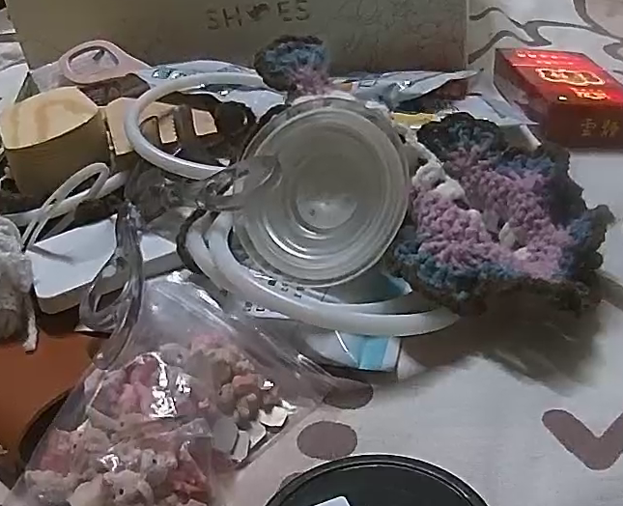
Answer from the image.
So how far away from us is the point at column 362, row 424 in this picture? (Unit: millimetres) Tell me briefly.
141mm, roughly.

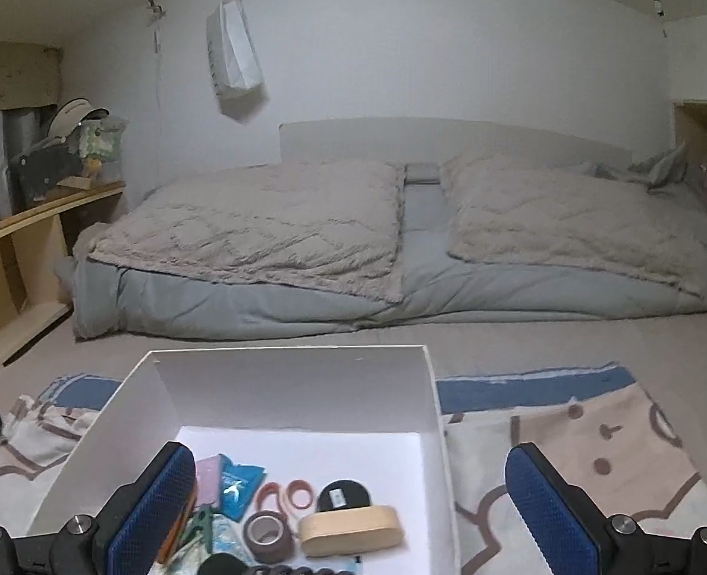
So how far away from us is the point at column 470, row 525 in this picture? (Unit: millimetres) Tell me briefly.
265mm, roughly.

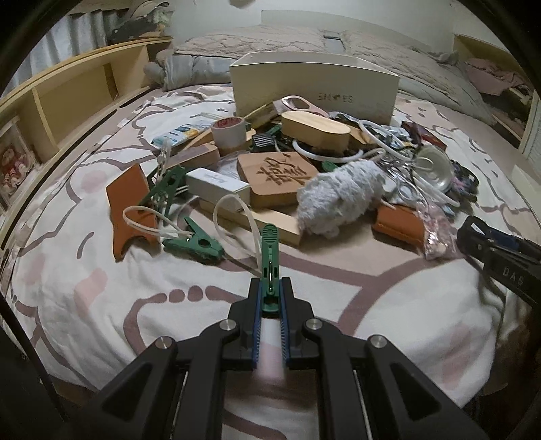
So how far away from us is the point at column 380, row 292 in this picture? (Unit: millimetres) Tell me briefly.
118mm, roughly.

